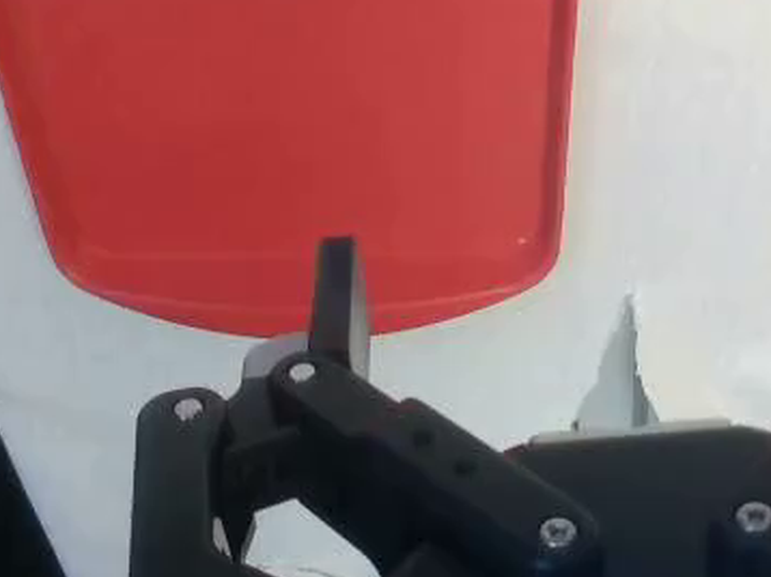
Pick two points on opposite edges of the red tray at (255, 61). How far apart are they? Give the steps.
Actual size ~ 25.8 cm
Opposite edges: (7, 101), (567, 101)
Apparent size = 567 - 7 = 560 px
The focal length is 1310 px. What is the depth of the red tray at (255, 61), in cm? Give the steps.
Depth = focal length * actual size / apparent size = 1310 * 25.8 / 560 = 60.4 cm
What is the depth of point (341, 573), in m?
0.884
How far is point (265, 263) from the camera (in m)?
0.683
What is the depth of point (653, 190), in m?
0.650
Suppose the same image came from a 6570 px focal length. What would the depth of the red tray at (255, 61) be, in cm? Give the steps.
Depth = focal length * actual size / apparent size = 6570 * 25.8 / 560 = 302.7 cm
